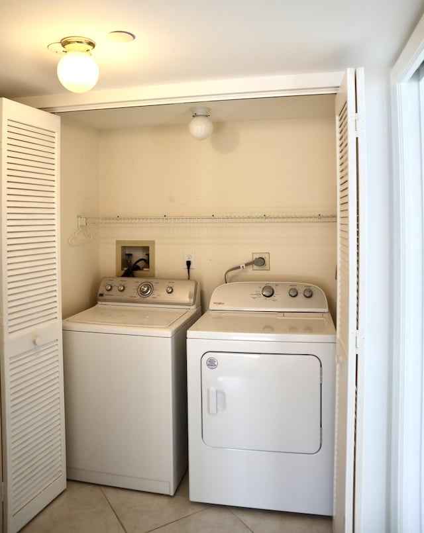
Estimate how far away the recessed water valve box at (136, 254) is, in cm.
304.7
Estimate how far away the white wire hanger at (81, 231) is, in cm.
286.3
